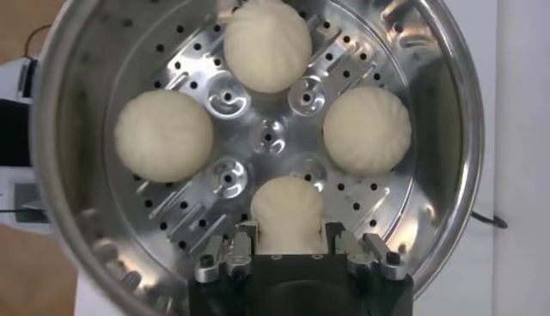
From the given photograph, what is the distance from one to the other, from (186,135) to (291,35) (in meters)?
0.108

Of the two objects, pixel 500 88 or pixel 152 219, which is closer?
pixel 152 219

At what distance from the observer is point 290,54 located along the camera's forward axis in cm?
21.3

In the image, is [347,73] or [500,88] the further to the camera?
[500,88]

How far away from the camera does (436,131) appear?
0.217m

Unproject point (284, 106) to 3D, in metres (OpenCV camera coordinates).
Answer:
(0.006, -0.049, 0.244)

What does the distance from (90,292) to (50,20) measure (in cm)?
117.3

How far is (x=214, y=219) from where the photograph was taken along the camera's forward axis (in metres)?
0.258

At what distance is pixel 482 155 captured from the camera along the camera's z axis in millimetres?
192

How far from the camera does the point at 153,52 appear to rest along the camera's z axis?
0.775 feet

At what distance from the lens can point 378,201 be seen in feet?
0.858

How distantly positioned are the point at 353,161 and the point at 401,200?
6.6cm

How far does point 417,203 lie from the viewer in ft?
0.748

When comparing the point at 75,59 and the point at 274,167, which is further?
the point at 274,167

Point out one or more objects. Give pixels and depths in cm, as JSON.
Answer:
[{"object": "tray", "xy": [86, 232], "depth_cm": 18.6}]

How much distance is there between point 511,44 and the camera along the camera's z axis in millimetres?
411

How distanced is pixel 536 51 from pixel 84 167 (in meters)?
0.539

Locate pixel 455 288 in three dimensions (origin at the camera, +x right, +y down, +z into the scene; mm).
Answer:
(258, 182, 407)
